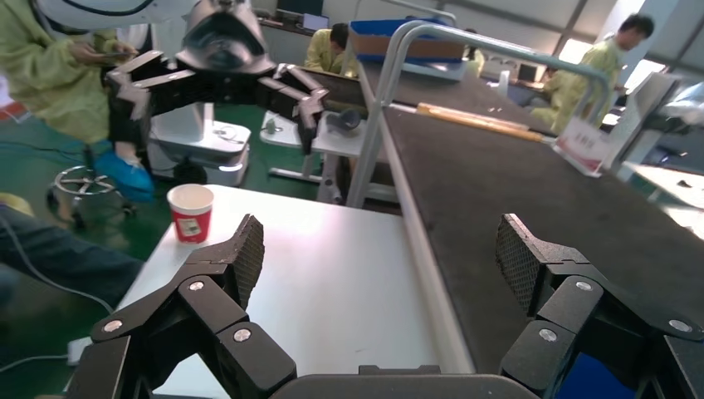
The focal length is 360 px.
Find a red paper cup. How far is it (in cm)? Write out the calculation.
Pixel: (189, 197)
Opposite edges: (190, 184), (190, 243)
Span in the image = 243 - 184 = 59 px
True span ≈ 11.6 cm
Distance = focal length × true span / span in the image = 360 × 11.6 / 59 = 70.8 cm
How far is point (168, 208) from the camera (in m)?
2.012
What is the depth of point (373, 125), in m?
1.106
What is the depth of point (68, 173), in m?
2.023
